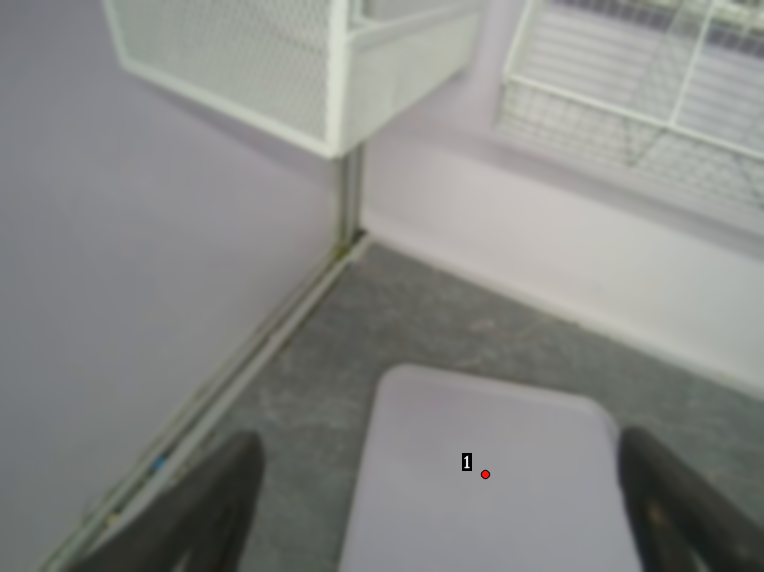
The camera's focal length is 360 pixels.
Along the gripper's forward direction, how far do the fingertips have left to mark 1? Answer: Around 0.159 m to go.
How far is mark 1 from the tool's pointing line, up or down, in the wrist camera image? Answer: Offset is 0.255 m down.
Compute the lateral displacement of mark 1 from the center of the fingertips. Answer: 0.054 m to the right to line up with mark 1.
